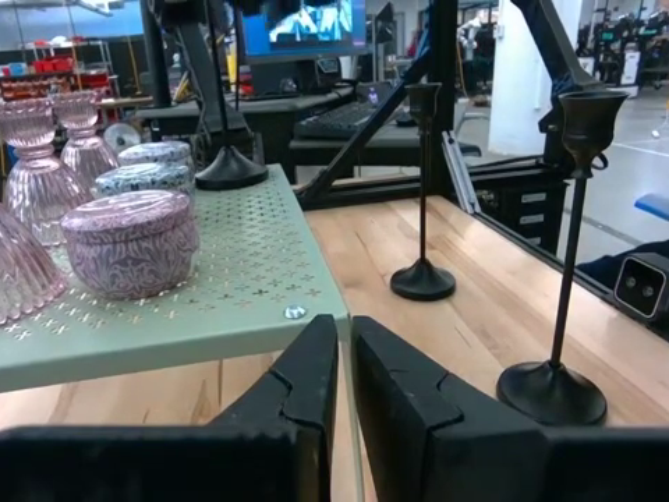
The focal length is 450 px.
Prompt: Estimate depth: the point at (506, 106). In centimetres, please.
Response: 338.2

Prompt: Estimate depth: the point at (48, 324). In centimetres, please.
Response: 19.4

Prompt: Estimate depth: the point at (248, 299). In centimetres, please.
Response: 19.9

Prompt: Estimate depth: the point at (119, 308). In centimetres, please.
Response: 20.4

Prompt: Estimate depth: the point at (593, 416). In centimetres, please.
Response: 31.0

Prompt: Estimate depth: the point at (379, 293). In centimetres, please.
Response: 50.1

